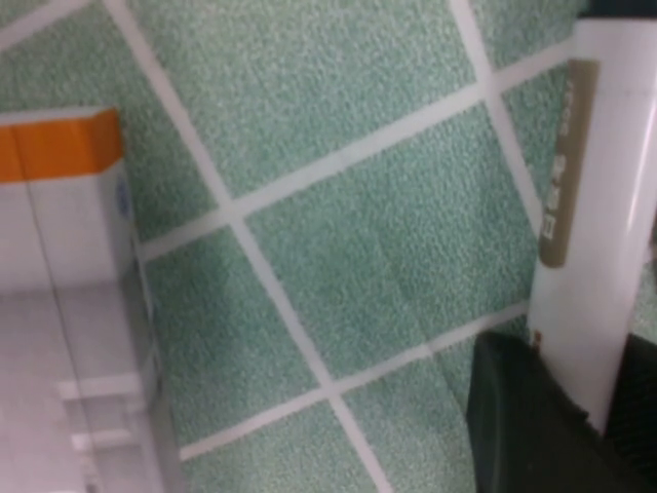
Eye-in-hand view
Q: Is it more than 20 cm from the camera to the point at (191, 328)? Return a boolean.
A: false
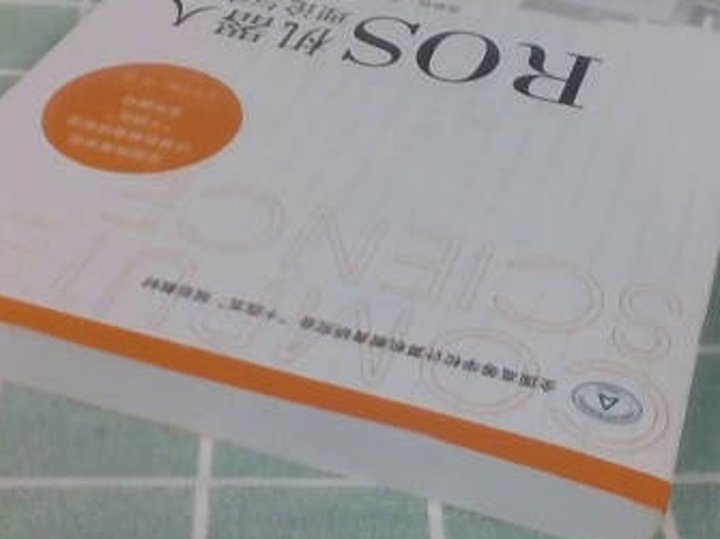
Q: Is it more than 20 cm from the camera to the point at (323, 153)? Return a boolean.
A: true
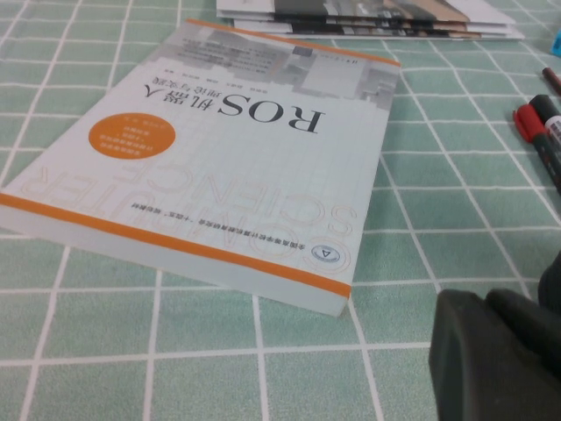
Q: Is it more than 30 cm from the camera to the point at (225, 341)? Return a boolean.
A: false
